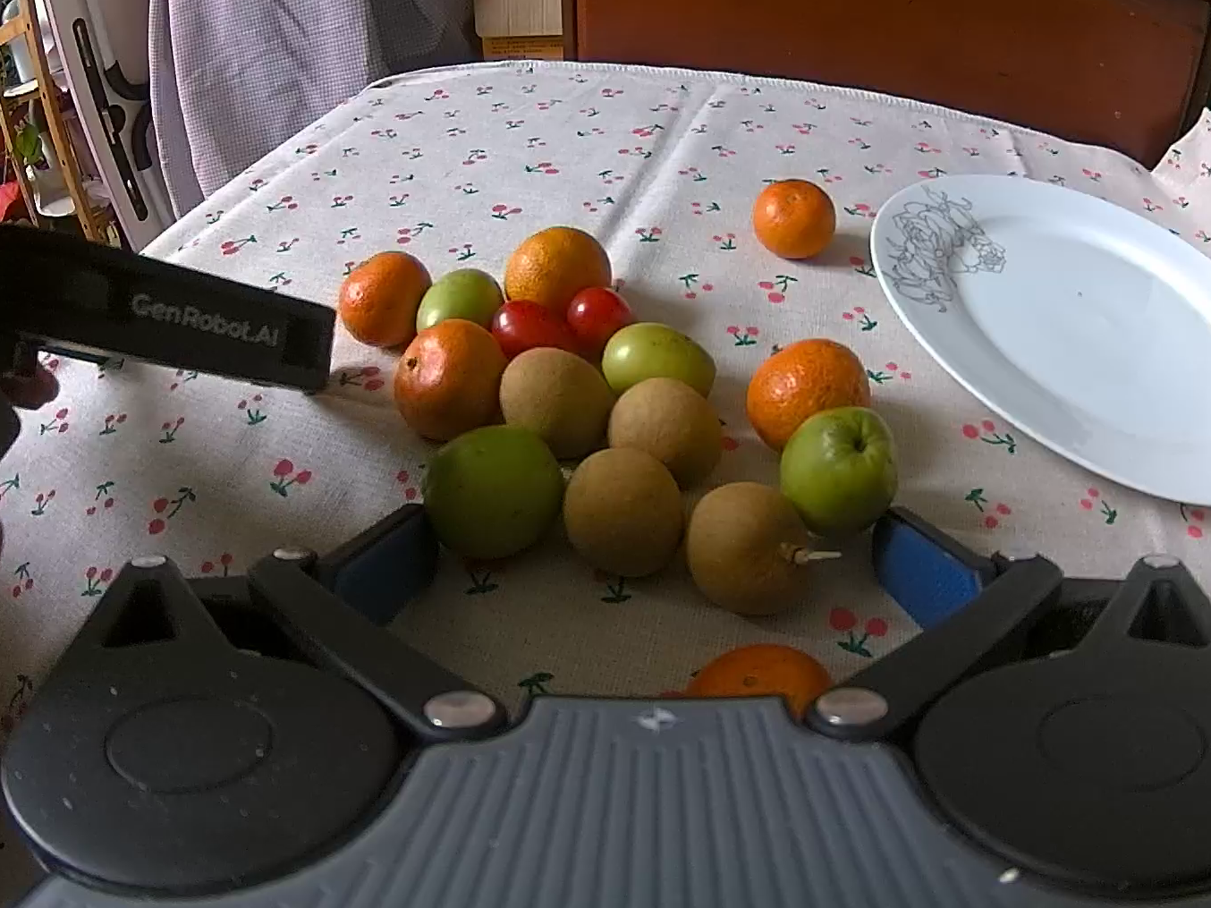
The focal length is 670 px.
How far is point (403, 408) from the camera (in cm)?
16.6
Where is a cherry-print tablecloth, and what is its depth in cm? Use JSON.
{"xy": [573, 140], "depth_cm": 33.5}
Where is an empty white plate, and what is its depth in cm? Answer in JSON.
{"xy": [1111, 345], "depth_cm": 20.5}
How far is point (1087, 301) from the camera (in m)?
0.227
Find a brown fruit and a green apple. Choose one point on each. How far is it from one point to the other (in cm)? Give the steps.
Brown fruit: at (747, 547), depth ≈ 12.7 cm
Green apple: at (493, 488), depth ≈ 13.5 cm
Gap in the image plane ≈ 5.3 cm
Depth gap = 13.5 - 12.7 = 0.8 cm
Straight-line distance = sqrt(gap in the image plane^2 + depth gap^2) = sqrt(5.3^2 + 0.8^2) = 5.4 cm
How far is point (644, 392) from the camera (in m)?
0.161
